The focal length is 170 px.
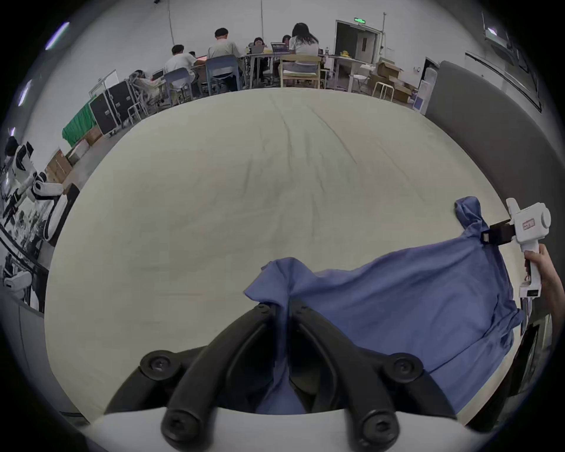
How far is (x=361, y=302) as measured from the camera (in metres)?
0.139

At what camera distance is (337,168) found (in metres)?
0.305

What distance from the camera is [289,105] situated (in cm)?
51.3

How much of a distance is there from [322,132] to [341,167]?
0.153 m

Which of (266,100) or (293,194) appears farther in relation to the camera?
(266,100)

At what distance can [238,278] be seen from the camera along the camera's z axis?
7.71 inches

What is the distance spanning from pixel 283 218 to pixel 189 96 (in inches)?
147.12

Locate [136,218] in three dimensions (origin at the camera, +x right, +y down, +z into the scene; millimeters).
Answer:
(-288, -17, 249)

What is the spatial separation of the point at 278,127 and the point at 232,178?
22.7 cm

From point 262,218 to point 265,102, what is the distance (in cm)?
56.6

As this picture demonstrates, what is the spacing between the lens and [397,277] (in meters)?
0.146

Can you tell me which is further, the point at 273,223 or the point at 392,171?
the point at 392,171

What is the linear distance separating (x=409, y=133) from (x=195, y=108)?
0.930m

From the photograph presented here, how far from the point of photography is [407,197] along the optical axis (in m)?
0.270

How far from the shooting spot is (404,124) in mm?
500

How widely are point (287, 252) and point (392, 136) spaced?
1.676 feet

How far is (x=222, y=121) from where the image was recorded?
0.450m

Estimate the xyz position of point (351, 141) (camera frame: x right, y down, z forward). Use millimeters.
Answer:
(174, -217, 367)

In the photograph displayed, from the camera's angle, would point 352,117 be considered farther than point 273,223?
Yes

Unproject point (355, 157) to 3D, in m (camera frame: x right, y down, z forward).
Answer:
(0.160, -0.153, 0.328)

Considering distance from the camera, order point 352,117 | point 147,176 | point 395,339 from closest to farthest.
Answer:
point 395,339
point 147,176
point 352,117

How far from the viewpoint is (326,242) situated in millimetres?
221

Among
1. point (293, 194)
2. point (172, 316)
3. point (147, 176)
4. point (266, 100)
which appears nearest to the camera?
point (172, 316)
